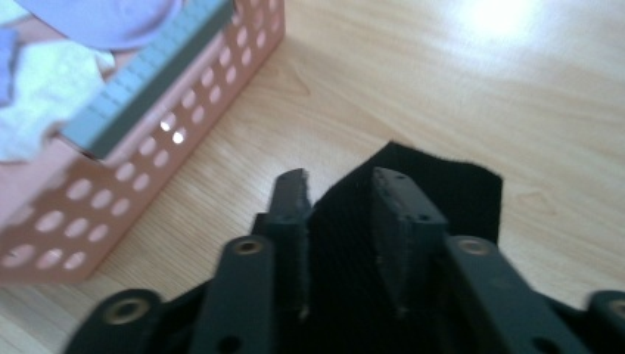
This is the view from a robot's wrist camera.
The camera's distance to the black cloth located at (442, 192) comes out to 17 cm.
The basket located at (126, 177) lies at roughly 15 cm from the camera.
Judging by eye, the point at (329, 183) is 18 cm from the camera.
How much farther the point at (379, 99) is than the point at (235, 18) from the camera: 5 cm.
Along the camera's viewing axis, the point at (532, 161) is 19 cm out.
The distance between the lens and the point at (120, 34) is 21 cm.
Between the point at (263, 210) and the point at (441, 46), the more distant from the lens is the point at (441, 46).
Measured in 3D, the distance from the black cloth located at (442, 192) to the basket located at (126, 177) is 16 cm.
